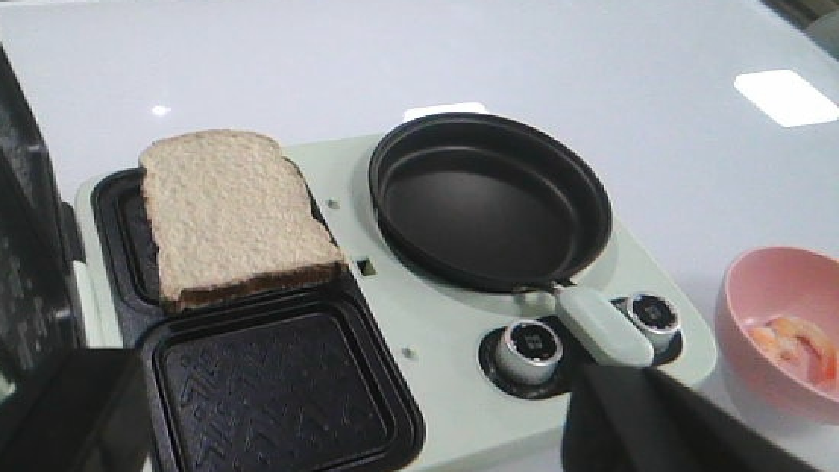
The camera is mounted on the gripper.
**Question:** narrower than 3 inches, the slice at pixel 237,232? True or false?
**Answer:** false

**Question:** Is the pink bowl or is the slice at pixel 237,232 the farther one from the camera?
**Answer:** The pink bowl, it's more distant.

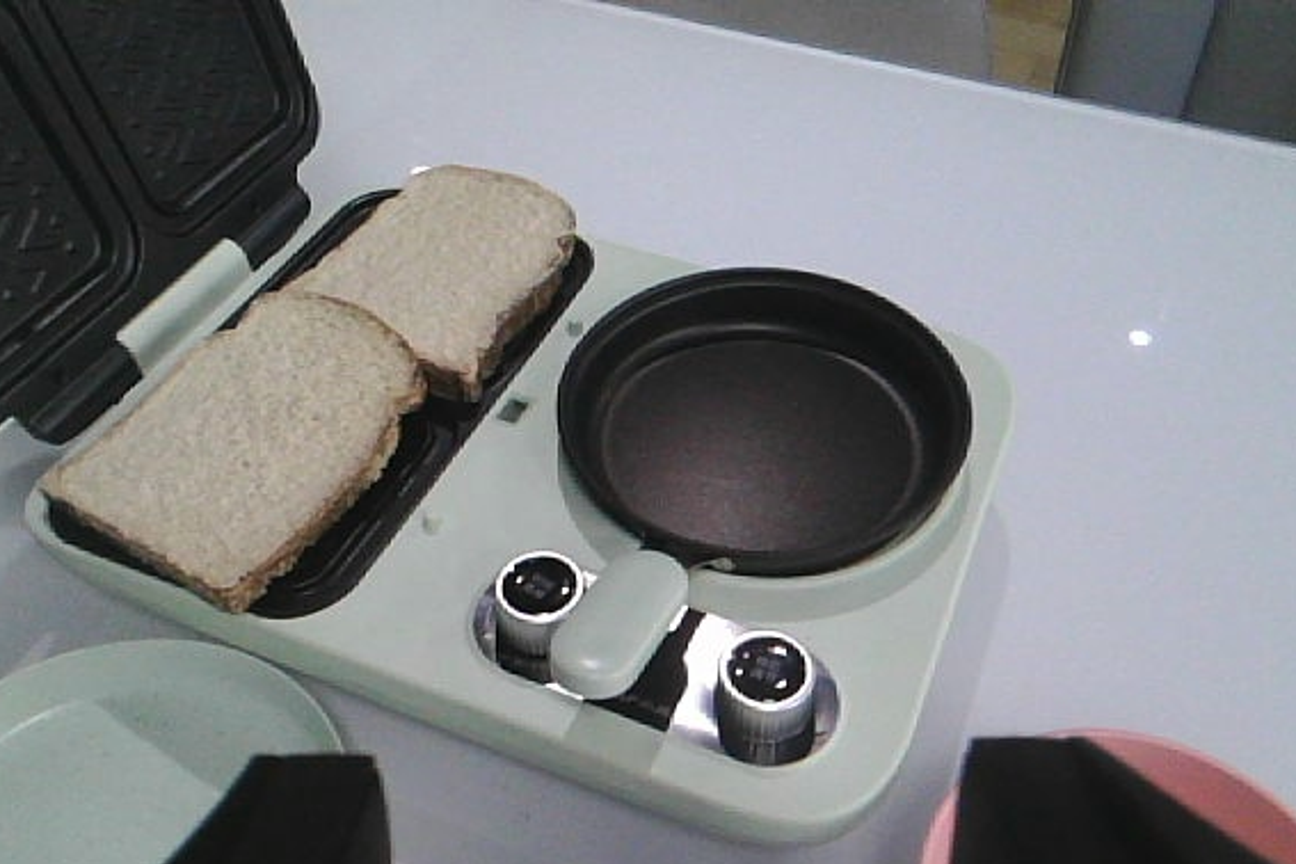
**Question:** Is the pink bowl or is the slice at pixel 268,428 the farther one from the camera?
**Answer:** The slice, it's more distant.

